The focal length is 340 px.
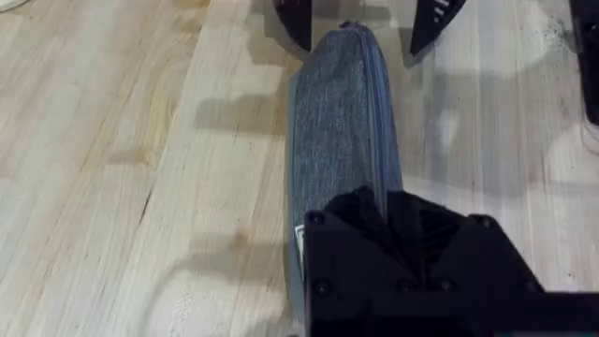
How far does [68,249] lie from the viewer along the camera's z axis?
27.2 cm

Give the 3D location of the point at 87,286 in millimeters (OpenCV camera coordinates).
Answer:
(-161, 89, 262)

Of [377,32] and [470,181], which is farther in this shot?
[377,32]

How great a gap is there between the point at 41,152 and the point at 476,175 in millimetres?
383

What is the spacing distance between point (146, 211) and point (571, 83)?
41.2 centimetres

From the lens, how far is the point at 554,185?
0.296 m

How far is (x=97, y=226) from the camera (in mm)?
278

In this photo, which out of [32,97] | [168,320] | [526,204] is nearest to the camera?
[168,320]

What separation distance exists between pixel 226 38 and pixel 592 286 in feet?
1.263

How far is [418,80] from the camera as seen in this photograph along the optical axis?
13.00 inches

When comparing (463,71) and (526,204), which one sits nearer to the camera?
(526,204)

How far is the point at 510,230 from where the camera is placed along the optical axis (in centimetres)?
28.2

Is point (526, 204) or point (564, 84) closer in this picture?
point (526, 204)

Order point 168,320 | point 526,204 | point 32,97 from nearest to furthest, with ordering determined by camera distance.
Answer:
point 168,320, point 526,204, point 32,97

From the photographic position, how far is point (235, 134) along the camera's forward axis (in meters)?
0.308

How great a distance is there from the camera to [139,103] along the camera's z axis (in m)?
0.318

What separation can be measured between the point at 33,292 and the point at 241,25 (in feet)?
0.973

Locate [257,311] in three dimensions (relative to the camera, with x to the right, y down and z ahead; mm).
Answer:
(-29, 105, 258)

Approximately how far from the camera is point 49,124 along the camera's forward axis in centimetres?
30.9

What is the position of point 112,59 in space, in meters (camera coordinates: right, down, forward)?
(-0.181, -0.110, 0.334)

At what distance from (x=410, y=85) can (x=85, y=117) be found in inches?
12.02

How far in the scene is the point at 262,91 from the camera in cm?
32.4

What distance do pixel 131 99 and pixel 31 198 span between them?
0.118 metres
